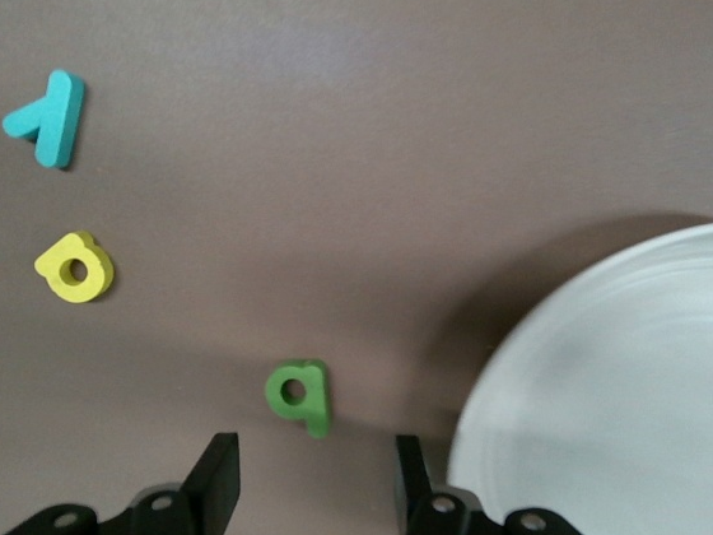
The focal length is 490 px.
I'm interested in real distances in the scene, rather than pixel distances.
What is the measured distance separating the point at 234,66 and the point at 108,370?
13.5 centimetres

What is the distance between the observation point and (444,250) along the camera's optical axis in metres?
0.19

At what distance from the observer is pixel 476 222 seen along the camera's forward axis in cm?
18.9

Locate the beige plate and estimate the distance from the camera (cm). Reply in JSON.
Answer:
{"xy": [629, 398], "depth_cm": 19.4}

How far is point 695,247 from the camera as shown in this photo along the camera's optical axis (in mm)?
171

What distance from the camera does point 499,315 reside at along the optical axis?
195 millimetres

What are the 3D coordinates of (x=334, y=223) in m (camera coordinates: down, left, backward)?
(-0.017, 0.009, -0.191)

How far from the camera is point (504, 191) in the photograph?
0.610ft

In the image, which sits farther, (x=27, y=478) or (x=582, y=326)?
(x=27, y=478)

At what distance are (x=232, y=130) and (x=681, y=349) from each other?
0.630 feet

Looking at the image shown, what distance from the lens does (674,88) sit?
0.18 m

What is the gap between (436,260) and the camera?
7.56 inches

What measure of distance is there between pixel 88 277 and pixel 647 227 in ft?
0.71

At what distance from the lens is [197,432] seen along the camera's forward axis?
8.33 inches

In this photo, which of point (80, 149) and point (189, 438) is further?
point (189, 438)

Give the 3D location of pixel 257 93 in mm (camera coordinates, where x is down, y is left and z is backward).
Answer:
(-64, 37, -184)

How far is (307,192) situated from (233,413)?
0.325 ft

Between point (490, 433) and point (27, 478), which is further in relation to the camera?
point (27, 478)
